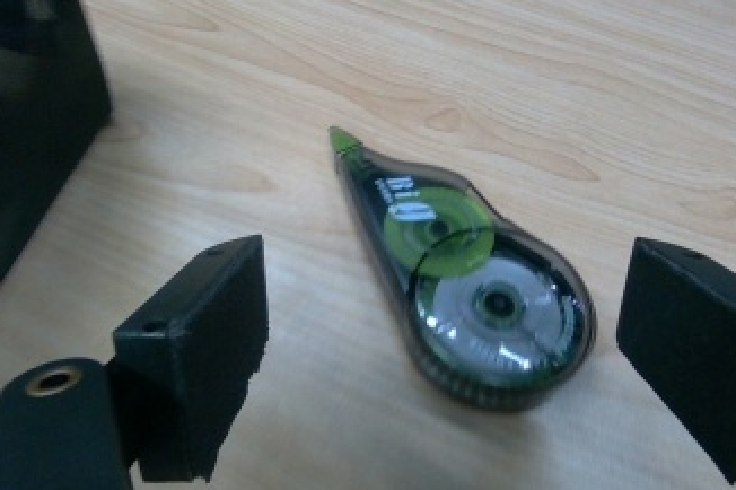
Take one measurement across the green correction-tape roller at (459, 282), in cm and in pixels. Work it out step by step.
Actual size ~ 9.3 cm
Edges: (334, 157), (559, 382)
Apparent size = sqrt((559 - 334)**2 + (382 - 157)**2) = 318 px
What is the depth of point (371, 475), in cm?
11.2
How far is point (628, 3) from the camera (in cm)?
24.2
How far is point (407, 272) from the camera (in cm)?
13.0
